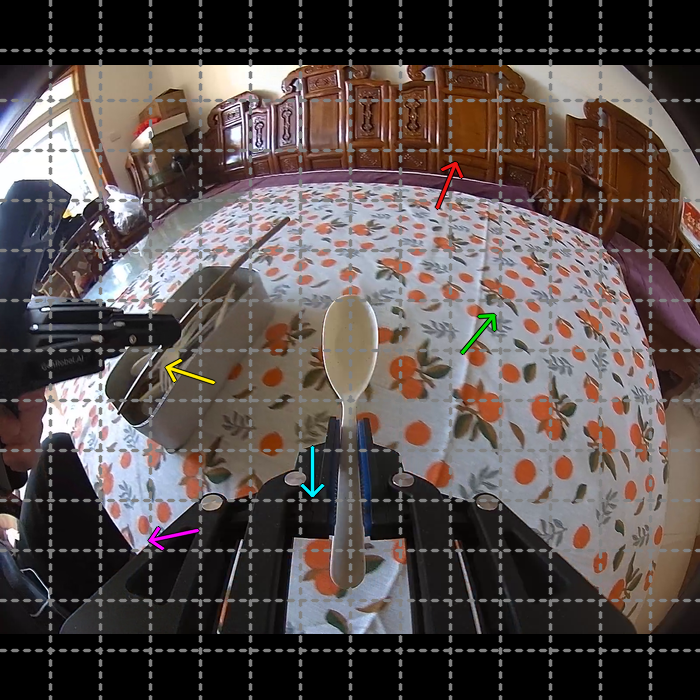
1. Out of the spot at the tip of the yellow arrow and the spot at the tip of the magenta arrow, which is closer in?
the spot at the tip of the magenta arrow
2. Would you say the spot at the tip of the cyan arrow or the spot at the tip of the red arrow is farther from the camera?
the spot at the tip of the red arrow
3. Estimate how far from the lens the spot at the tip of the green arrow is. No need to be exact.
~262 mm
